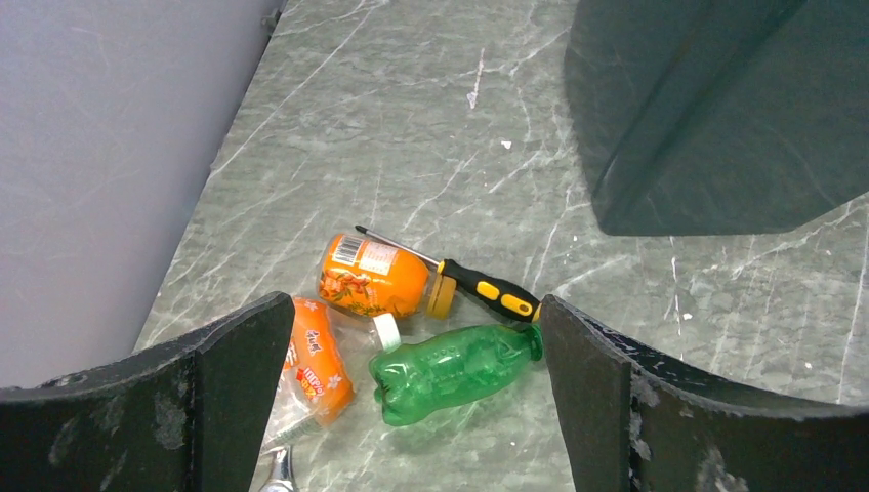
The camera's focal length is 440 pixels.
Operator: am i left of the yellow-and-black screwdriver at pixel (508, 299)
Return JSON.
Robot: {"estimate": true}
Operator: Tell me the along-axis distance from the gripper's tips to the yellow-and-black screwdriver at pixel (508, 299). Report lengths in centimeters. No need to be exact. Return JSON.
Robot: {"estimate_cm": 14}
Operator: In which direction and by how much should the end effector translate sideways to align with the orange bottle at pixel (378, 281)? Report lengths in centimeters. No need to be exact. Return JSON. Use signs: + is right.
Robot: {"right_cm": -4}
